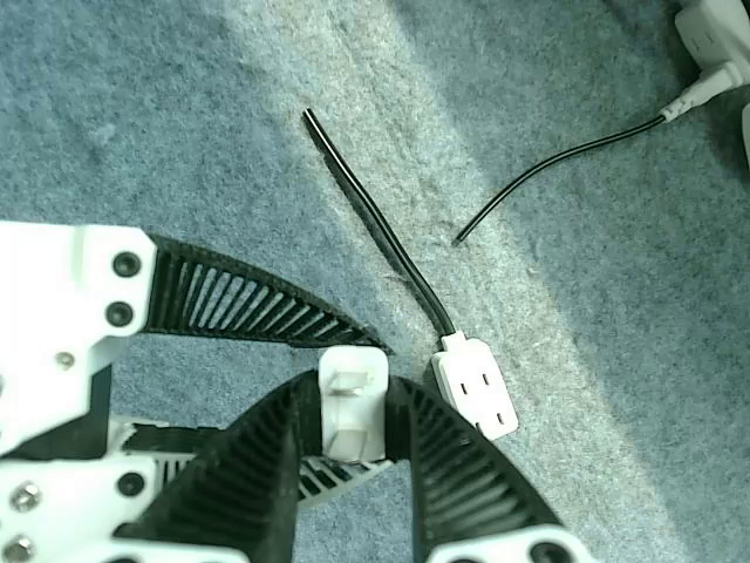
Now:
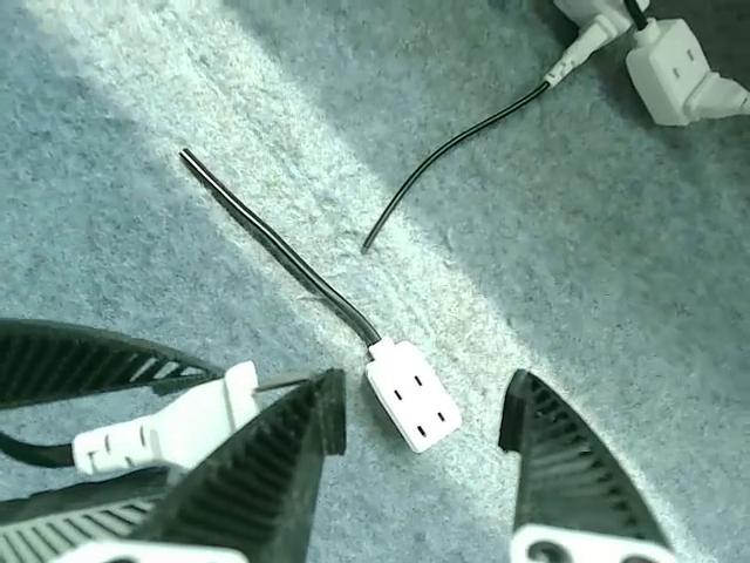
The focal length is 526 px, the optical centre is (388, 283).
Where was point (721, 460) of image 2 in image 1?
[739, 511]
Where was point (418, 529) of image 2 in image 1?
hidden
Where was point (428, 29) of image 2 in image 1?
[559, 41]
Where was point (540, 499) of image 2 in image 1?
on the gripper
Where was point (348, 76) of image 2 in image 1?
[475, 70]
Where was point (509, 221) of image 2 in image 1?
[595, 243]
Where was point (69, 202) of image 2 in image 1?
[186, 137]
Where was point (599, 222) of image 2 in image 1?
[678, 262]
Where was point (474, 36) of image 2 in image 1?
[601, 58]
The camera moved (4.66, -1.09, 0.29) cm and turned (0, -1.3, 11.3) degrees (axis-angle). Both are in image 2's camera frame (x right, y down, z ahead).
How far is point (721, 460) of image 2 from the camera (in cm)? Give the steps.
In image 1: (739, 511)
Lens distortion: small
Corrected for the turn = (739, 511) rotated by (0, 1.3, -11.3) degrees = (795, 439)
Shift in x = 795 − 721 = 74 px
Pixels from centre = 795 − 388 = 407 px
Depth = (focal length × move right − pixels from centre × move ahead) ÷ shift = (526 × 4.66 − 407 × 0.29) ÷ 74 = (2451.16 − 118.03) ÷ 74 = 2333.13 ÷ 74 = 31.5 cm
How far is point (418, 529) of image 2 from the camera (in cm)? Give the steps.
In image 1: hidden, so can't triangulate
Depth ≈ 28.2 cm
